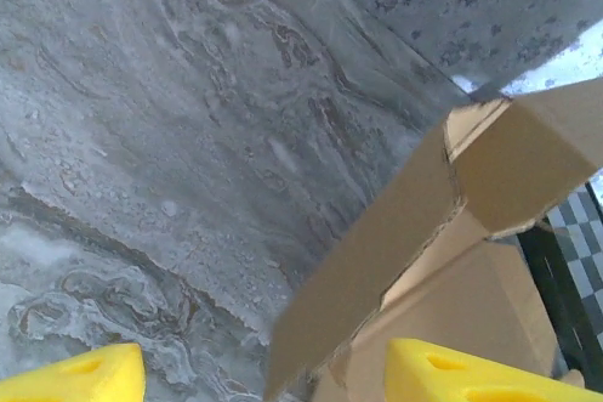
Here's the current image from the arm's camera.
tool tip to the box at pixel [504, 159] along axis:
12.9 cm.
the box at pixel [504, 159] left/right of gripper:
Right.
